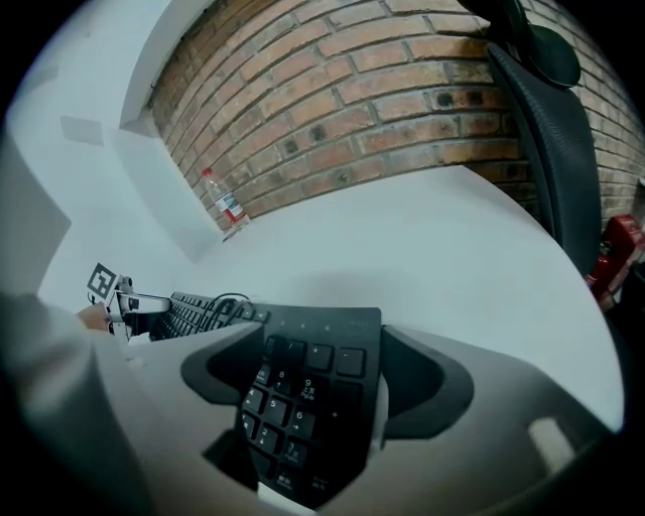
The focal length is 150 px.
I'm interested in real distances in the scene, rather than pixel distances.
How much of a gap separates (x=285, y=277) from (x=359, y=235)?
113 millimetres

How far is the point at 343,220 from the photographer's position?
0.25m

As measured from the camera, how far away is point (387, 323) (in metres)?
0.10

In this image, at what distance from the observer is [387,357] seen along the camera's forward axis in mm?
77

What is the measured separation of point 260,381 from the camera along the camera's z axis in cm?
8.5

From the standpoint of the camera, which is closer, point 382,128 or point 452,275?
point 452,275

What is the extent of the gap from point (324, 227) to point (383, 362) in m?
0.21

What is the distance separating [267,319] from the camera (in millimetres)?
113

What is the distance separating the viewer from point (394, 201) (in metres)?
0.23

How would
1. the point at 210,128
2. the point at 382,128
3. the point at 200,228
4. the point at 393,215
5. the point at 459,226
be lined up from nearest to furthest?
1. the point at 459,226
2. the point at 393,215
3. the point at 382,128
4. the point at 210,128
5. the point at 200,228

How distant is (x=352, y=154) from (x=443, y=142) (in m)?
0.21

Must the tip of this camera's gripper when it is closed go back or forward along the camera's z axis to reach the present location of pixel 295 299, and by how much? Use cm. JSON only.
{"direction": "forward", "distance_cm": 5.4}

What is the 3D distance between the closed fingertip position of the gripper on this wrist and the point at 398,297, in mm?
73

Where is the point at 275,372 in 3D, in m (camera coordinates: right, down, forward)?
(-0.032, 0.082, 0.087)

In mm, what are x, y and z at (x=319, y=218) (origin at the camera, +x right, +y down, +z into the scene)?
(-3, -69, 294)

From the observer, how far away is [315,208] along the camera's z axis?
0.34 metres

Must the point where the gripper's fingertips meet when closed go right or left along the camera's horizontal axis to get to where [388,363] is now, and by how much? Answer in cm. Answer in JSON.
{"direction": "right", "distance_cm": 4.7}

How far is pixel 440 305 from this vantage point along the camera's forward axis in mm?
95

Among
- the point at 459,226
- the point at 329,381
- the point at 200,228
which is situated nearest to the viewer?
the point at 329,381

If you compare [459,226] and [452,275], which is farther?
[459,226]

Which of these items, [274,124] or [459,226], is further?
[274,124]

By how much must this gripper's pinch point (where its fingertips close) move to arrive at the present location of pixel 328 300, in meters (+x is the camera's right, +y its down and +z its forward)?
(0.013, -0.007, 0.037)

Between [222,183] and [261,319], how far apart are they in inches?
18.29

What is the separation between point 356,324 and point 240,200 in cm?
55.4

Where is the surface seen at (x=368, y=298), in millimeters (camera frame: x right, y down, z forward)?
(41, 40, 128)

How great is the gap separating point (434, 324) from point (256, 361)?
0.12 m

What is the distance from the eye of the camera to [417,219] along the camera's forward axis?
0.580 ft
